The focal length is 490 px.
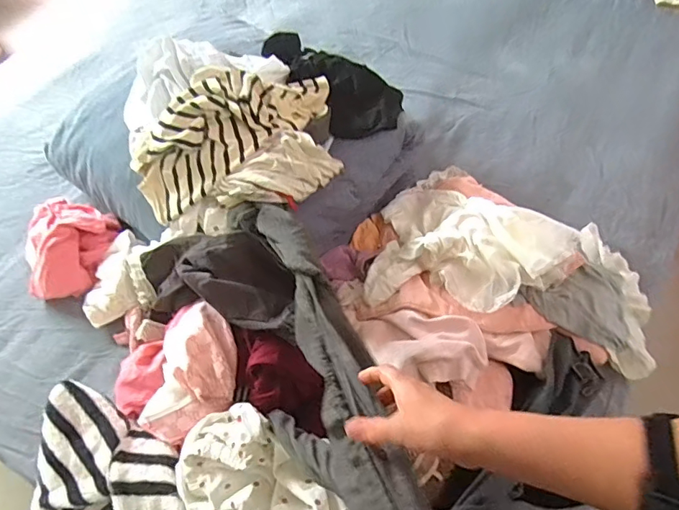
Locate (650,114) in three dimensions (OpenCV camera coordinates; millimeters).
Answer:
(772, -347, 1229)

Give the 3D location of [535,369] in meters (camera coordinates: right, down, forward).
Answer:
(0.337, 0.197, 0.851)

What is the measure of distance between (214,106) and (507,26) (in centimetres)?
98.5

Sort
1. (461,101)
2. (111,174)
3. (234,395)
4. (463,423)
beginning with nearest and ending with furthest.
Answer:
(463,423) < (234,395) < (111,174) < (461,101)

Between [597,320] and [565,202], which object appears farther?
[565,202]

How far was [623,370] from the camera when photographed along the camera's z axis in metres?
0.915

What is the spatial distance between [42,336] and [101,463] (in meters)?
0.379

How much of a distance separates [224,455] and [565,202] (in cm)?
88.6

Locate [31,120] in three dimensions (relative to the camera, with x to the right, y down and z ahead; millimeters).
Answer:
(-883, -384, 1418)

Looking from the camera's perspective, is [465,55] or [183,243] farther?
[465,55]

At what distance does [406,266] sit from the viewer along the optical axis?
930mm

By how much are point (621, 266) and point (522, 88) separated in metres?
0.566

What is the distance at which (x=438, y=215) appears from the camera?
1007 millimetres

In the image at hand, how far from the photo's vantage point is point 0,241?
1.188m

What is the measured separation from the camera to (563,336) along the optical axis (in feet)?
2.974

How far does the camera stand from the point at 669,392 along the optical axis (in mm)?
1667

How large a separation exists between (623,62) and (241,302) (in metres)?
1.211

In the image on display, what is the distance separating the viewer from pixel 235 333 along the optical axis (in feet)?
2.925

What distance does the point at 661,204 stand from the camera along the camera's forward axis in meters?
1.103

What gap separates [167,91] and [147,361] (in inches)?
20.81

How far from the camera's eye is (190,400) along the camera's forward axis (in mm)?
826

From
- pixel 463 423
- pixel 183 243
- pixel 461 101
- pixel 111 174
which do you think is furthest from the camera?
pixel 461 101

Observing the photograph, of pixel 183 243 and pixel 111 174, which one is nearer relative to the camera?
pixel 183 243
